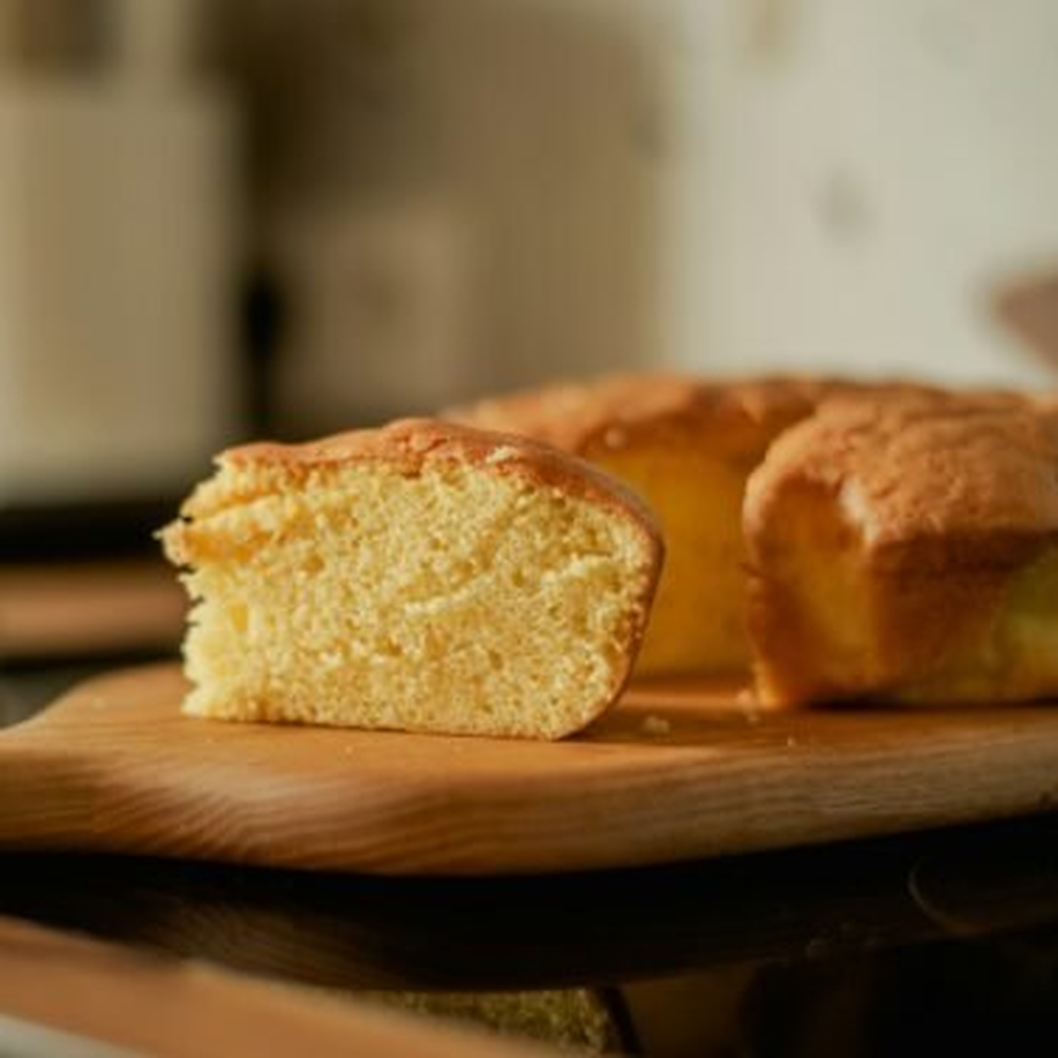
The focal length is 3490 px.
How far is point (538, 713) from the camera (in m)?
0.702
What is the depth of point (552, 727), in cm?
70.1
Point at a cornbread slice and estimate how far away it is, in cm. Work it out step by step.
Position in the image: (412, 583)
Endpoints: (187, 583), (654, 583)
Size in pixels = 654 - 187 = 467 px
Physical size ~ 9.5 cm
Distance = focal length * physical size / size in pixels = 3490 * 9.5 / 467 = 71.0 cm
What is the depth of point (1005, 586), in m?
0.745
